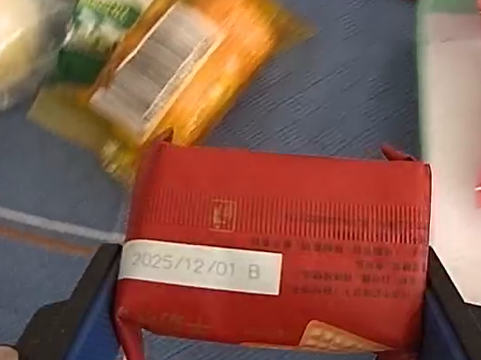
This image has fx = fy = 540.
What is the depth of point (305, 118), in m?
0.226
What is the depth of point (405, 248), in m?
0.099
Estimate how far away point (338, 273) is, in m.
0.097
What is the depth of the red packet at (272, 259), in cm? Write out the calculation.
Actual size ≈ 3.8 cm
Edge pixels: (266, 345), (280, 154)
Apparent size = √((280 − 266)² + (345 − 154)²) = 192 px
Distance = focal length × actual size / apparent size = 540 × 3.8 / 192 = 10.7 cm
